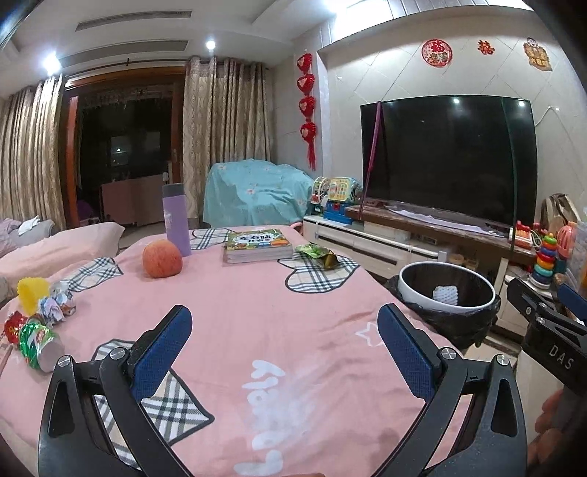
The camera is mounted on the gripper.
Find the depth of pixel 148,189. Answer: approx. 3.278 metres
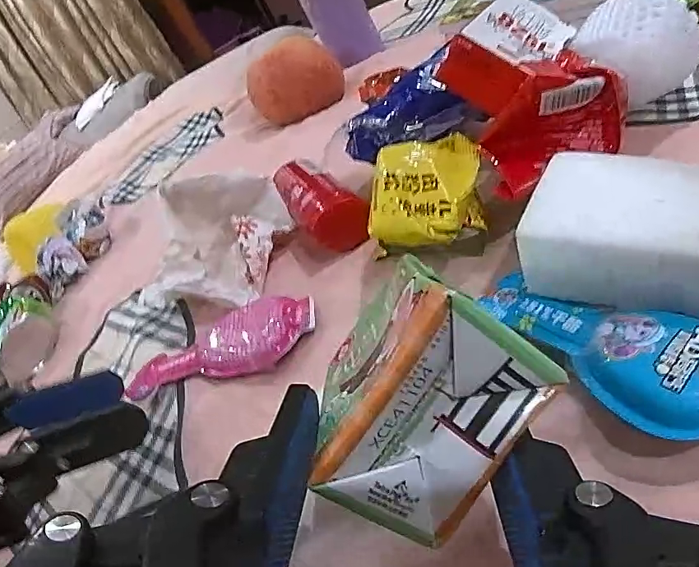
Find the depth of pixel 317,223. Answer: approx. 0.249 metres
